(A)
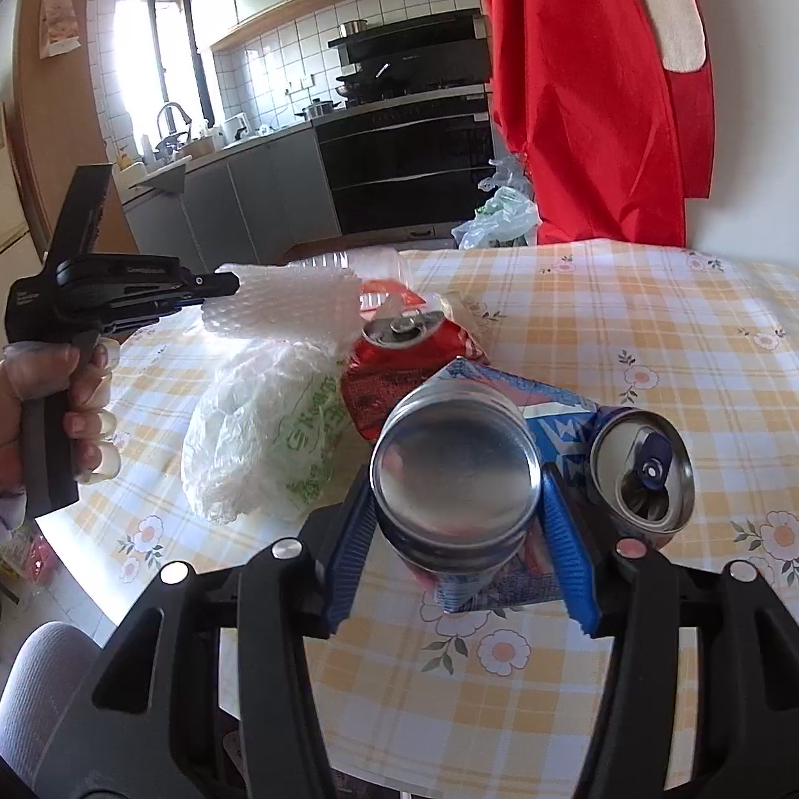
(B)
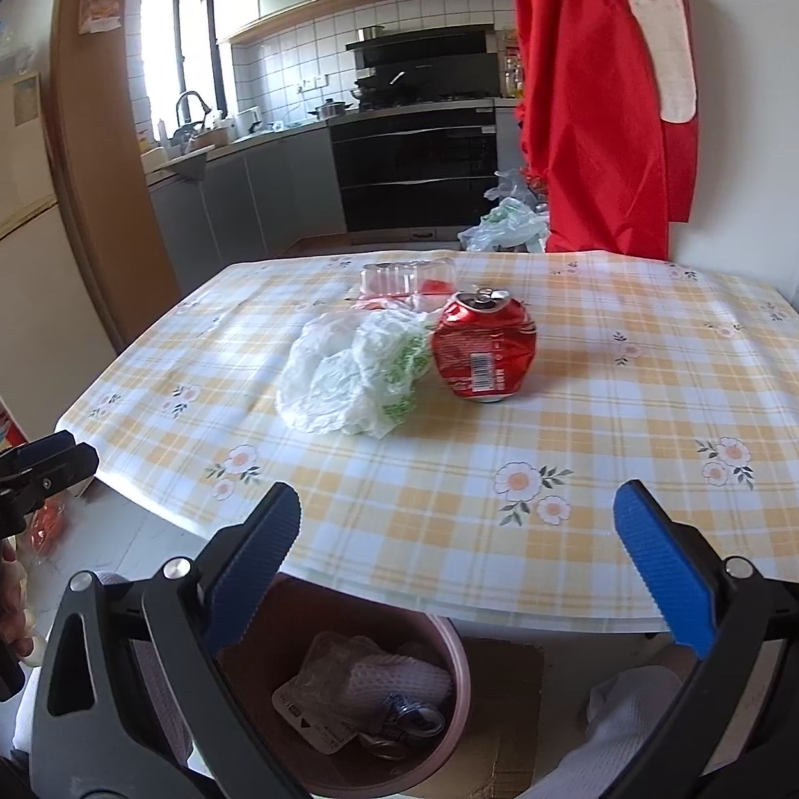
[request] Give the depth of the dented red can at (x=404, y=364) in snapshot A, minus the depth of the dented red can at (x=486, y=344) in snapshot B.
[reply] -13.9 cm
